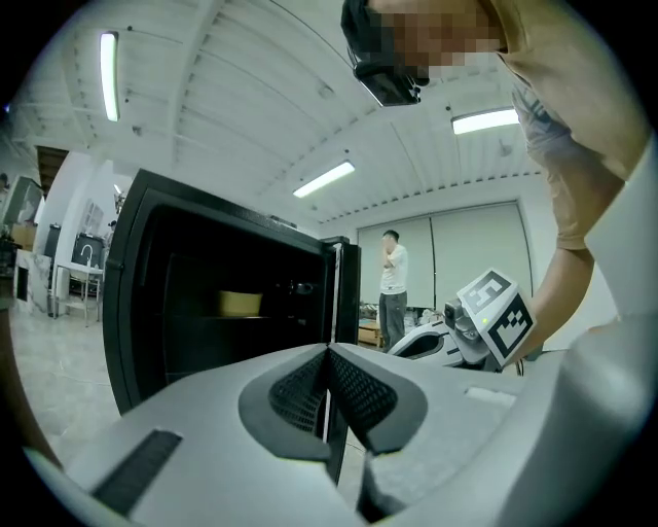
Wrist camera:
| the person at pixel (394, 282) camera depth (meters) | 1.74 |
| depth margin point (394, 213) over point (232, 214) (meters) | 2.81 |
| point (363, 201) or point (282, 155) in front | point (282, 155) |
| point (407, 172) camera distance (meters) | 2.11 |
